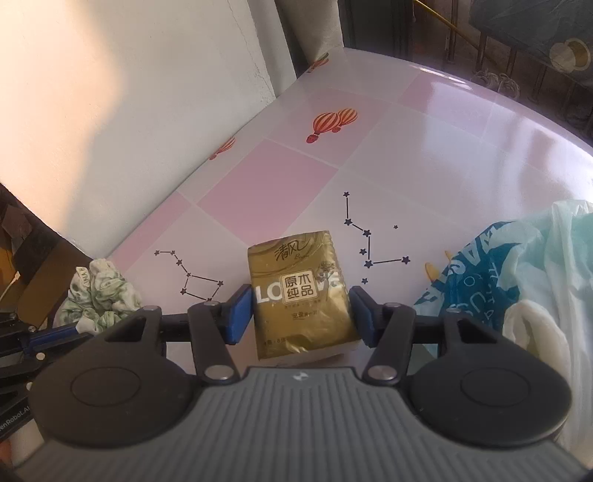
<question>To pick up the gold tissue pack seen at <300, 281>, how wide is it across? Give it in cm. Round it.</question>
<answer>4 cm</answer>
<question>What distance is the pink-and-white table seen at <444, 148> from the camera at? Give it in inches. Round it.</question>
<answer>9 in</answer>
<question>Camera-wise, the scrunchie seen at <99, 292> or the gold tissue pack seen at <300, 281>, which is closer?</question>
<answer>the gold tissue pack</answer>
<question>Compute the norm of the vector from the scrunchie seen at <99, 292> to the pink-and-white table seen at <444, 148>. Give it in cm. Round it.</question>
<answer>34 cm</answer>
